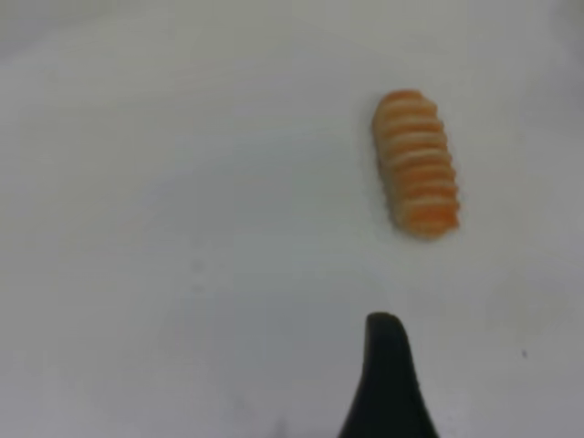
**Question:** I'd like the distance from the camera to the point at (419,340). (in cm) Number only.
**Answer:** 48.1

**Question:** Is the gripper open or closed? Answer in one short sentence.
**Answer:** It isn't clear, because only one dark part that may belong to the gripper is in view.

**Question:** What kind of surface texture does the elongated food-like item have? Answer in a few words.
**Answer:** Ridges running across it

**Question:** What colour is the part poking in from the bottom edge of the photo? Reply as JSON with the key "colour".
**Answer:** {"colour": "black"}

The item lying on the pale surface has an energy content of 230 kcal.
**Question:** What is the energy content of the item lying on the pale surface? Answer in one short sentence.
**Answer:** Its energy content is 230 kcal.

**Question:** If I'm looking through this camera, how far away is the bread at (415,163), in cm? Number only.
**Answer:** 49.4

